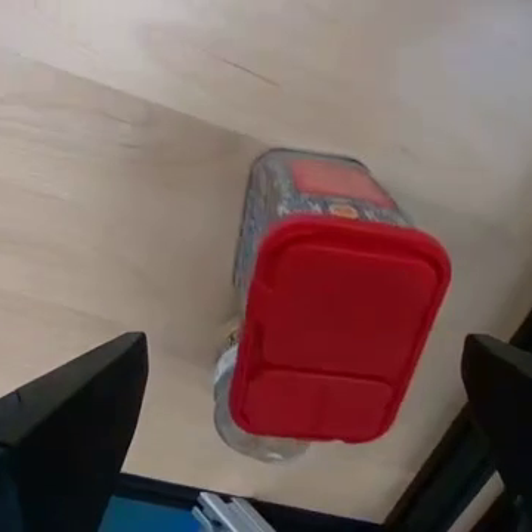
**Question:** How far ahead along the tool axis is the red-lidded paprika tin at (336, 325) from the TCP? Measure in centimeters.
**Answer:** 0.8 centimeters along the approach axis.

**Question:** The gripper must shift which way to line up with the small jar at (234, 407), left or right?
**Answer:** I'd say left.

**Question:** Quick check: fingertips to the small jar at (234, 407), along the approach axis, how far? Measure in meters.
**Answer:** About 0.011 meters, forward only.

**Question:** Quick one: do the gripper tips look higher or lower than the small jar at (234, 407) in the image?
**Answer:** The gripper tips are higher in the image.

